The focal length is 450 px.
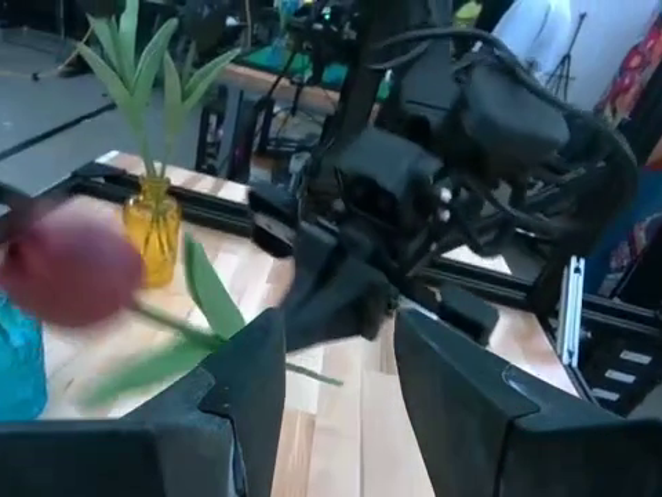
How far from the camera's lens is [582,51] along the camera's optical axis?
163.61 inches

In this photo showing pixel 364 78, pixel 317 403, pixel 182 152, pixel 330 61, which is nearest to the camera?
pixel 317 403

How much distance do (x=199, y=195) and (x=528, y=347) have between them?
21.32 inches

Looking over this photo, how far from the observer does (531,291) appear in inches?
27.93

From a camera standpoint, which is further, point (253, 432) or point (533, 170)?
point (533, 170)

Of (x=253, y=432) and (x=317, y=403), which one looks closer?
(x=253, y=432)

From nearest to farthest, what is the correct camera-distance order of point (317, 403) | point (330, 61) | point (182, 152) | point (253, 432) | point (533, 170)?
point (253, 432)
point (533, 170)
point (317, 403)
point (330, 61)
point (182, 152)

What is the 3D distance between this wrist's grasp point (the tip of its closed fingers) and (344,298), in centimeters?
15.2

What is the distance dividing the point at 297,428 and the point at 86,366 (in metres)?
0.202

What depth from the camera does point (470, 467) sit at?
0.232ft

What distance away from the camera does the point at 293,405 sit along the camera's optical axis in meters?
0.426

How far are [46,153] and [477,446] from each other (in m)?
3.189

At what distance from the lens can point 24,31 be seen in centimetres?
449.6

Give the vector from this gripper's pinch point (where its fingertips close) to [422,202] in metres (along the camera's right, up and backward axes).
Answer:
(0.050, 0.047, -0.150)

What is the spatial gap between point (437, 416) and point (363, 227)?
0.208 meters

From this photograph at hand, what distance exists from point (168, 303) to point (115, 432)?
49.9 centimetres

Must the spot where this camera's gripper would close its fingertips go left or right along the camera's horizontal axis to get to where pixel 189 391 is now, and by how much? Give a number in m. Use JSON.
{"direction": "left", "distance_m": 0.023}

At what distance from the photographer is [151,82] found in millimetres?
397

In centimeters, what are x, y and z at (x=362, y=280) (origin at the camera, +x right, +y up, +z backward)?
(1.8, -1.9, -26.3)

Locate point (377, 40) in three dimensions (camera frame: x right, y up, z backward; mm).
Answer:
(52, 237, -515)

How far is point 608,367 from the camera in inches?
29.03

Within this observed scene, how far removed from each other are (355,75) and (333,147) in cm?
9.2

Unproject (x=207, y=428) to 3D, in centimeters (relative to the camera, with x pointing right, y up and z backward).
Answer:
(-1.4, -2.1, -5.0)

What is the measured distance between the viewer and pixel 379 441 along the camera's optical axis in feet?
1.374

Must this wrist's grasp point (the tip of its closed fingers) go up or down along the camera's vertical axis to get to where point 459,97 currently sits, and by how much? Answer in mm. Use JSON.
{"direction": "up", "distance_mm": 113}

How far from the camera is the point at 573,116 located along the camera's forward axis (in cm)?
28.7

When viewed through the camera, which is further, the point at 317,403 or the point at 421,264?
the point at 317,403
